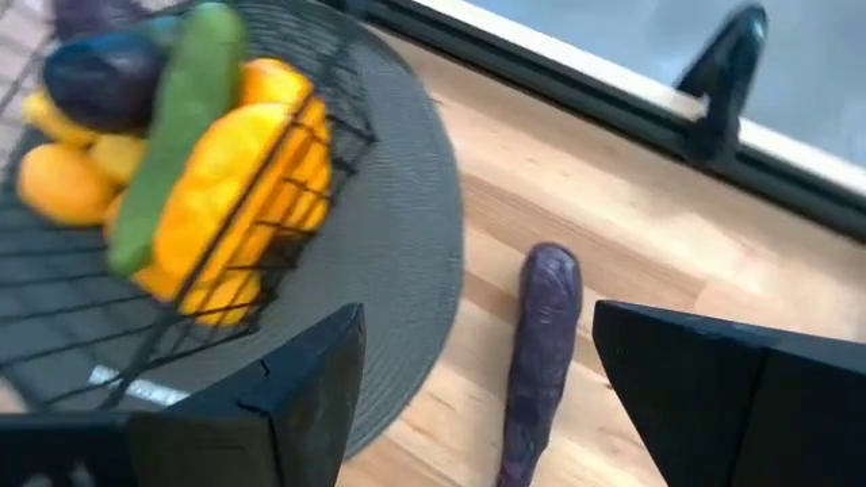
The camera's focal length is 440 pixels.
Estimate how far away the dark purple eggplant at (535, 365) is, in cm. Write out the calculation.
Real size: about 3.1 cm
Edges: (511, 362), (567, 369)
Size in pixels = sqrt((567 - 511)^2 + (369 - 362)^2) = 56 px
Distance from the camera = focal length * real size / size in pixels = 440 * 3.1 / 56 = 24.4 cm
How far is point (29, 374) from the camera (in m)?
0.321
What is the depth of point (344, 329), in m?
0.090
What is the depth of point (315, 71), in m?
0.325
